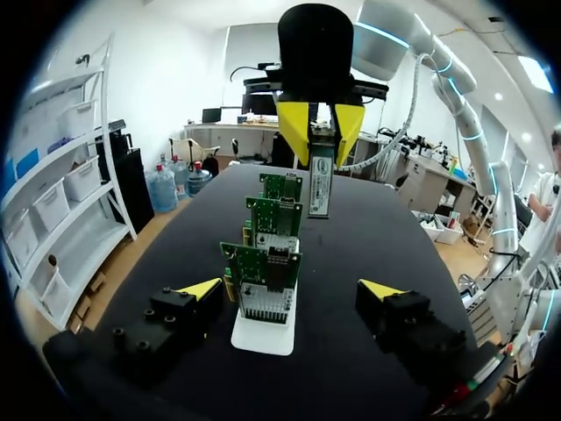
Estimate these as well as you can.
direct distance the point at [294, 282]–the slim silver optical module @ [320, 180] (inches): 3.6
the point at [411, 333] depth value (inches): 2.0
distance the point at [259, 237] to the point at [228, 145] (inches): 127.7
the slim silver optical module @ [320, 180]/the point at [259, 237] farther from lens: point at [259, 237]
